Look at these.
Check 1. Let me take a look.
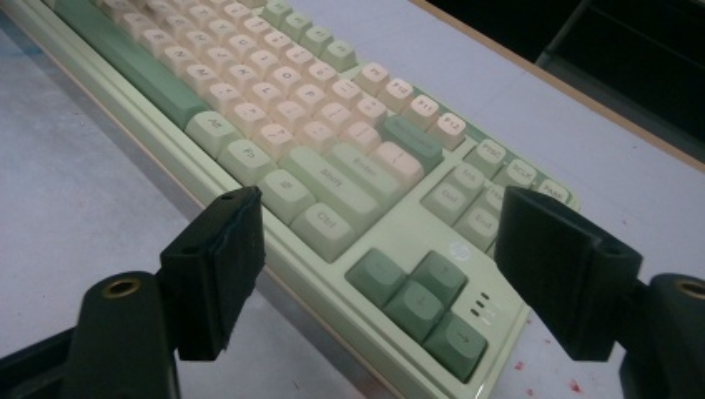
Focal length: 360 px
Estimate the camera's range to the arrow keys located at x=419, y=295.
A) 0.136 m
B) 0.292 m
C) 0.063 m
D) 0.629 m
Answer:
A
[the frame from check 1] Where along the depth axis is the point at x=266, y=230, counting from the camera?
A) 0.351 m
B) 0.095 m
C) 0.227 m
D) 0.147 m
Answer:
D
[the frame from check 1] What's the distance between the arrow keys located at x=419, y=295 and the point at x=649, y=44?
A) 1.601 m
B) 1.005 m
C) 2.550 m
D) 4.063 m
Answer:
A
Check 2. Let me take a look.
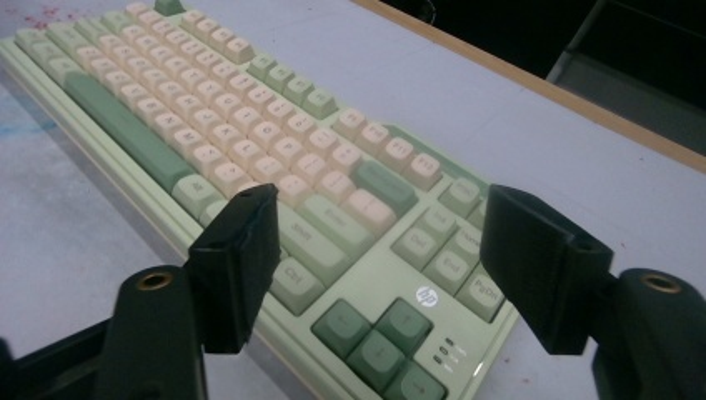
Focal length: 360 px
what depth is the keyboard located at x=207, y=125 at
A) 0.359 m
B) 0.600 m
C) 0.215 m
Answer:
C
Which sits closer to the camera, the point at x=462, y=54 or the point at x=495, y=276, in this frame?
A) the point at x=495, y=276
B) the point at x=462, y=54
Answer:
A
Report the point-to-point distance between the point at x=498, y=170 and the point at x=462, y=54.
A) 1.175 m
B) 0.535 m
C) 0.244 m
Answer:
C
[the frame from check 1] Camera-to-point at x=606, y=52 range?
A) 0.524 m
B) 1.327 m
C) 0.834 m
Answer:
B
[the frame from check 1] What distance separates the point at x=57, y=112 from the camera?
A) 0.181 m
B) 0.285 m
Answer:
A
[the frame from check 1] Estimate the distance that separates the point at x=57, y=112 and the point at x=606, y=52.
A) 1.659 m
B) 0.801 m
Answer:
A
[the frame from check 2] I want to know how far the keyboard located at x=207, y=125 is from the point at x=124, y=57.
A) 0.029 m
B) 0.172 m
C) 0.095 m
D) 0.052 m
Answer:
C
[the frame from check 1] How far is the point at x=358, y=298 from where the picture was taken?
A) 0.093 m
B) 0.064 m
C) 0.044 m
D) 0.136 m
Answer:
D
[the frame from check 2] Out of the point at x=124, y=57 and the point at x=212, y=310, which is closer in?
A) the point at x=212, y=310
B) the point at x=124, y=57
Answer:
A
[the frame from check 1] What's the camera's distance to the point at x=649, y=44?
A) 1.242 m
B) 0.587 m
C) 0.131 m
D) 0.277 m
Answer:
A
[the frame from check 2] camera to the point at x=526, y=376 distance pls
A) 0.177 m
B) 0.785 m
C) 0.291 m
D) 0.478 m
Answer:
A
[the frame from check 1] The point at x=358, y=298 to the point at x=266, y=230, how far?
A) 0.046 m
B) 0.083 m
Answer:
A
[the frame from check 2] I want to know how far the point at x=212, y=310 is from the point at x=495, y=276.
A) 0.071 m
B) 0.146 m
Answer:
A
